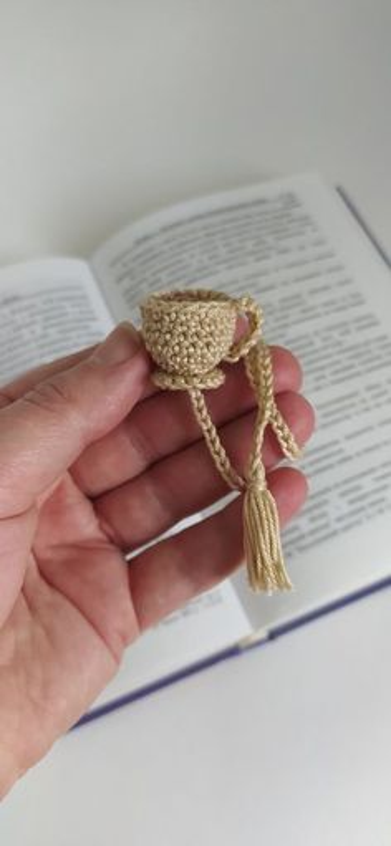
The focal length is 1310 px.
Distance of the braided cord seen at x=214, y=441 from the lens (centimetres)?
41.3 cm
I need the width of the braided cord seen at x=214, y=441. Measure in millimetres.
4 mm
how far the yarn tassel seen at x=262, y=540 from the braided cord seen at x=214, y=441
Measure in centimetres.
3.6 cm
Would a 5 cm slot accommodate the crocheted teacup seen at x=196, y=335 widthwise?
Yes
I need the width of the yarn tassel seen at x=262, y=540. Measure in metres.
0.011 m
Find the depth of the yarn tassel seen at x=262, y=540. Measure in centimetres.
40.0 cm
